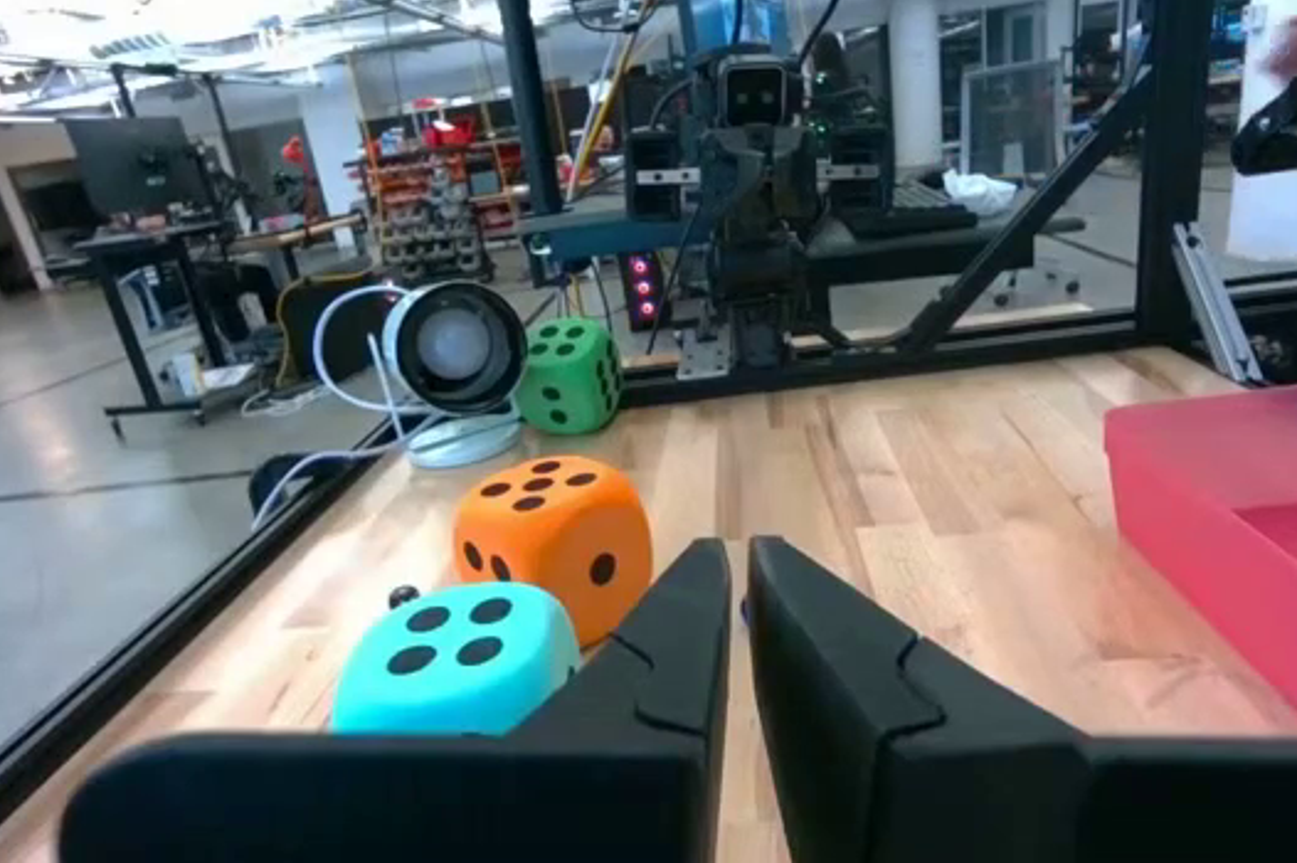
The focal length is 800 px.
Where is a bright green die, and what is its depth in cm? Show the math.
Pixel: (568, 395)
Edges: (569, 319), (569, 432)
Span in the image = 432 − 319 = 113 px
Real span ≈ 10.3 cm
Depth = focal length × real span / span in the image = 800 × 10.3 / 113 = 72.9 cm
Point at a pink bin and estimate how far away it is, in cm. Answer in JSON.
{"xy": [1280, 482], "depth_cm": 44.3}
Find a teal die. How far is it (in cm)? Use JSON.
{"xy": [457, 664], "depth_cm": 28.0}
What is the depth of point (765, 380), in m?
0.753
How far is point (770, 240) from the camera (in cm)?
70.2
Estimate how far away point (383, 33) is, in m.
4.504
